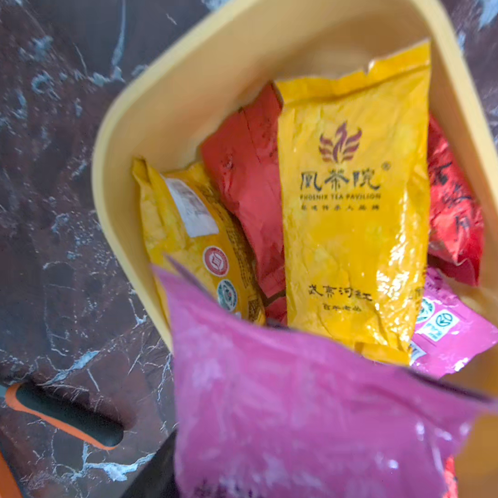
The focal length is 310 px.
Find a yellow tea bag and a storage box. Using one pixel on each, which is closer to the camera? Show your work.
Yellow tea bag: pixel (351, 125), depth: about 10.7 cm
Storage box: pixel (278, 34), depth: about 13.7 cm
Compare the depths: 10.7 < 13.7
Answer: yellow tea bag
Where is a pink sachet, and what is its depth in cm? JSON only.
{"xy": [452, 334], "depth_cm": 15.8}
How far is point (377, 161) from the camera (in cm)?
10.4
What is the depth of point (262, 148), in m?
0.16
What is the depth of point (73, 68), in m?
0.20
